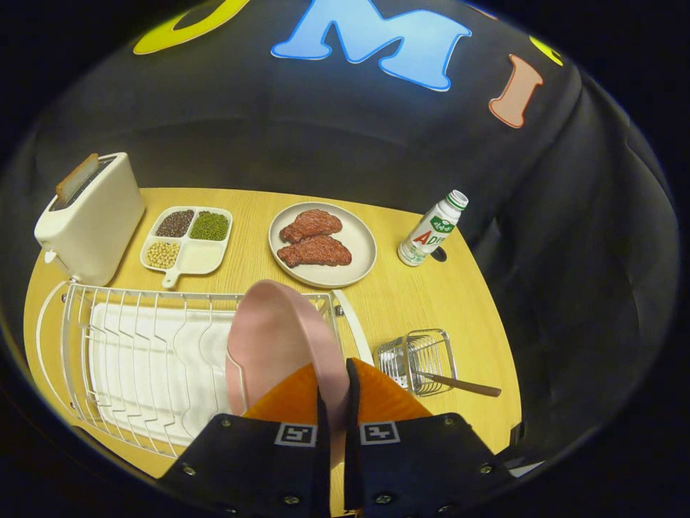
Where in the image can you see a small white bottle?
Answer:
column 431, row 230
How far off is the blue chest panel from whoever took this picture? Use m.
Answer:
No blue chest panel in view, so I can't say.
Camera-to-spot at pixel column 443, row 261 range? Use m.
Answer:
around 0.528 meters
